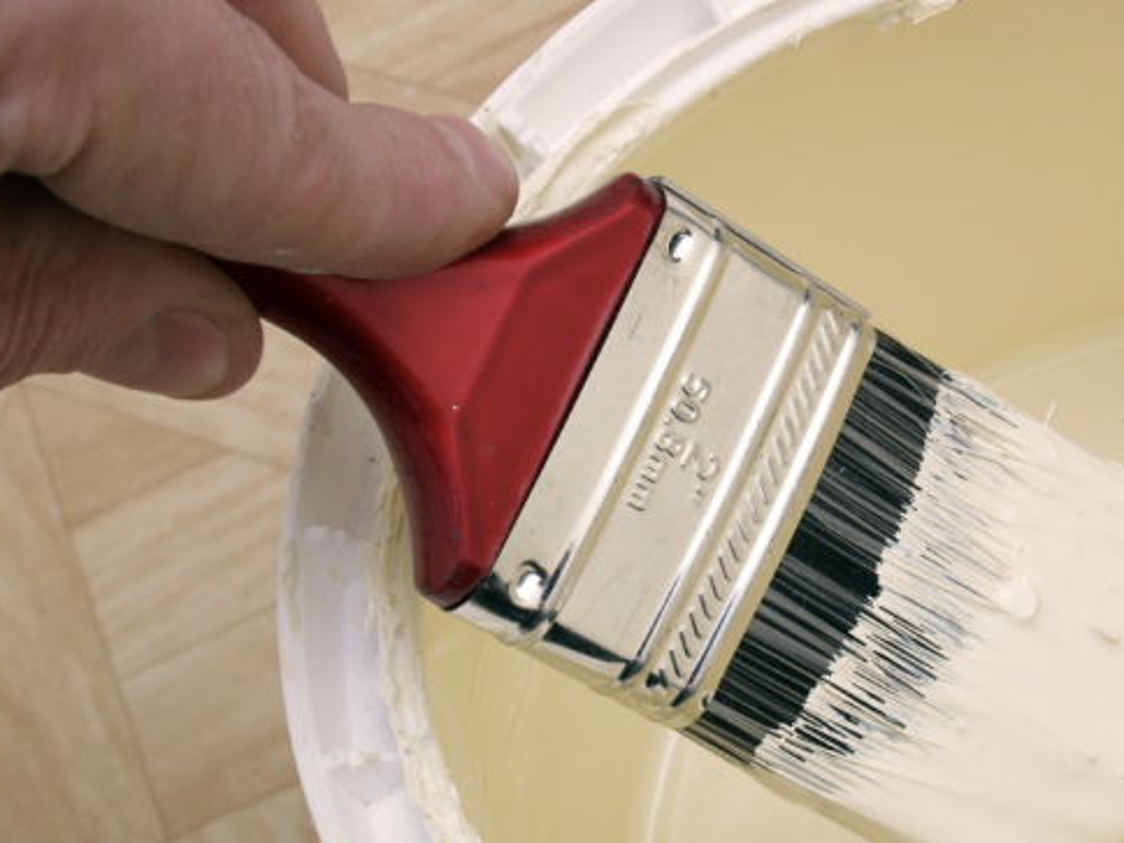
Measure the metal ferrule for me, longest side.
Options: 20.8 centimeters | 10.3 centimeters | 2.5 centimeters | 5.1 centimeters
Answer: 5.1 centimeters
